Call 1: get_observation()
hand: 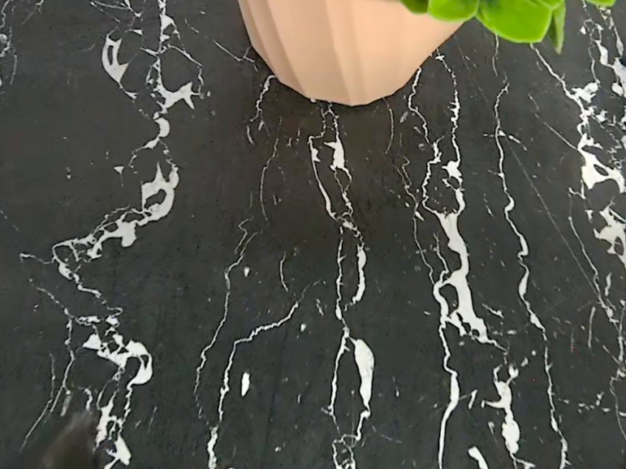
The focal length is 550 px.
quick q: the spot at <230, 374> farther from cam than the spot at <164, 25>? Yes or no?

no

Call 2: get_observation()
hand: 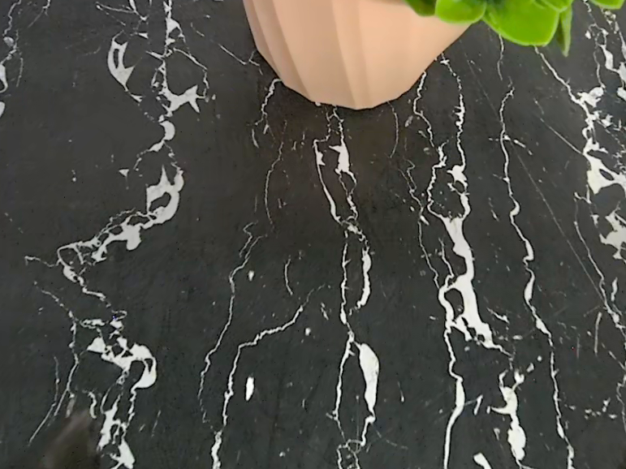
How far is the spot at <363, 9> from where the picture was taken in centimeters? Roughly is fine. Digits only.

19

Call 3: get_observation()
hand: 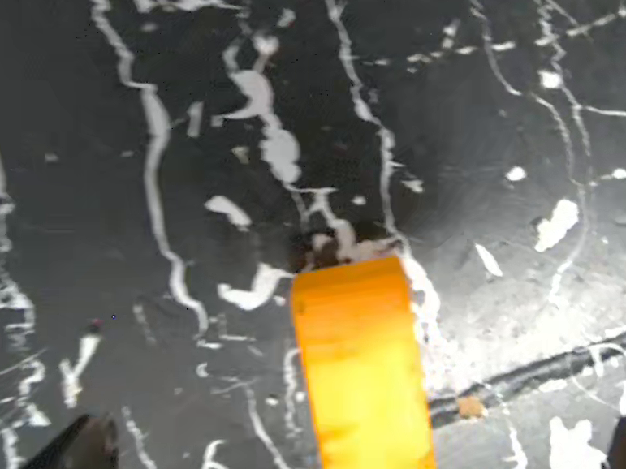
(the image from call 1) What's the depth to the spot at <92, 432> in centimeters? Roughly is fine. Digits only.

24

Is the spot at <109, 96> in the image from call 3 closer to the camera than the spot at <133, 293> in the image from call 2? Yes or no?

yes

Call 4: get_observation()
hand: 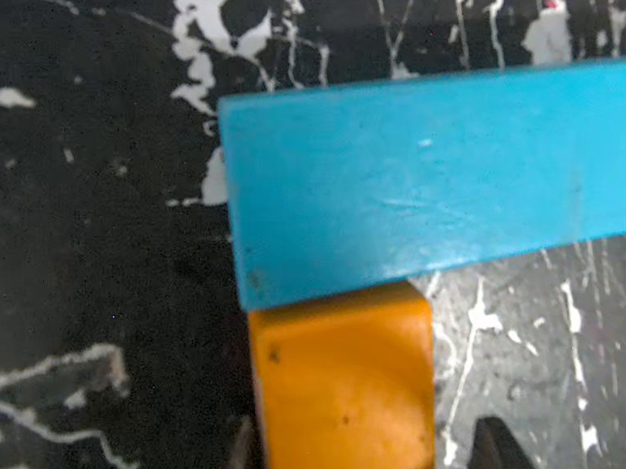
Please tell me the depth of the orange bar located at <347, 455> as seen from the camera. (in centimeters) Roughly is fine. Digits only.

8

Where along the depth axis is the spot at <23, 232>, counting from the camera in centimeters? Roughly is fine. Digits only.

9

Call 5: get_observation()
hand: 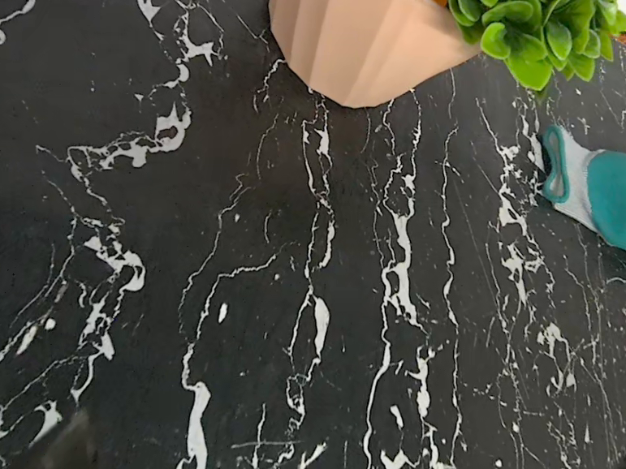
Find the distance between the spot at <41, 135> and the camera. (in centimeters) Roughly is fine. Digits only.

26

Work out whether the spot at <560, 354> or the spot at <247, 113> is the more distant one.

spot at <560, 354>

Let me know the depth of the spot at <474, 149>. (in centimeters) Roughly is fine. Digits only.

39

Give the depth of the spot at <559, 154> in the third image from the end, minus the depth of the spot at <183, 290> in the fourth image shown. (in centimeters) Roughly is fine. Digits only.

4

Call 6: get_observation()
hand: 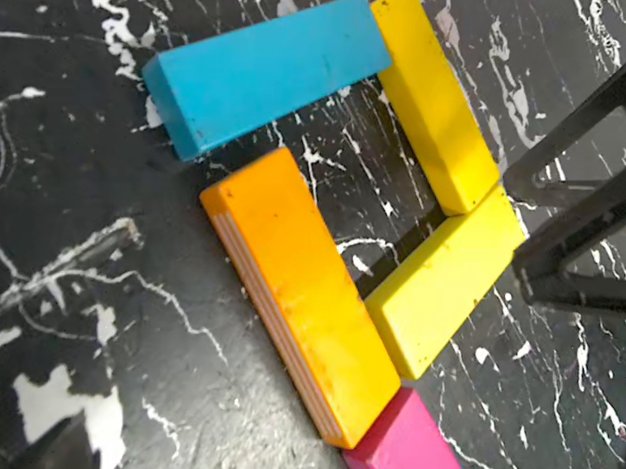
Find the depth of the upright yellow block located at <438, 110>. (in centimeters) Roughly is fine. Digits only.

21

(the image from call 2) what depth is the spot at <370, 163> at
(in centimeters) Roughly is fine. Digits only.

29

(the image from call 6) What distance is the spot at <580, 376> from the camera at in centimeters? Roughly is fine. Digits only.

28

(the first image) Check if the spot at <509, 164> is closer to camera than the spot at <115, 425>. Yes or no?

no

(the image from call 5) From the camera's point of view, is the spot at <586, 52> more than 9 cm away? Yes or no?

yes

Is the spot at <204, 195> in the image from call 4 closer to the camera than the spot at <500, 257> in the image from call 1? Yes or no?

yes

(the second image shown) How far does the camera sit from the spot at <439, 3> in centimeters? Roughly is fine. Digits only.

16

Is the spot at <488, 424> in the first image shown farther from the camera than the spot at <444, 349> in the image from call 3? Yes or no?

yes

